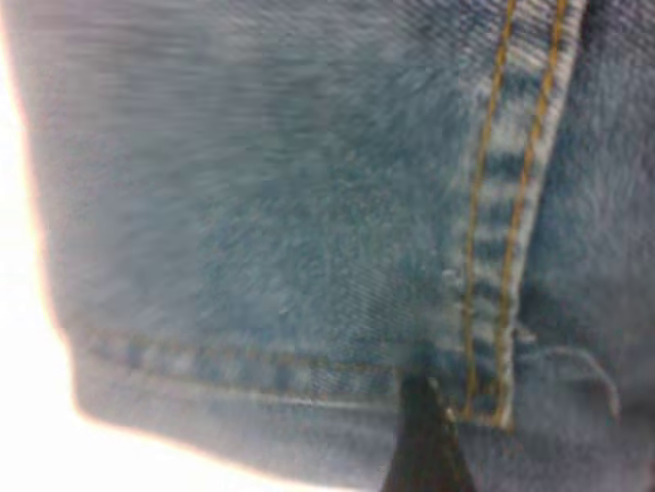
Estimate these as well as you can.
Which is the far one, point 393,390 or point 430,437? point 393,390
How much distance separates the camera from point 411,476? 8.7 centimeters
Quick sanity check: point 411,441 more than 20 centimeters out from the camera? no
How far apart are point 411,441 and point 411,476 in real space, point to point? 1.0 centimeters
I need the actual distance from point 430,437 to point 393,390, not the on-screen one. 3.3 centimeters
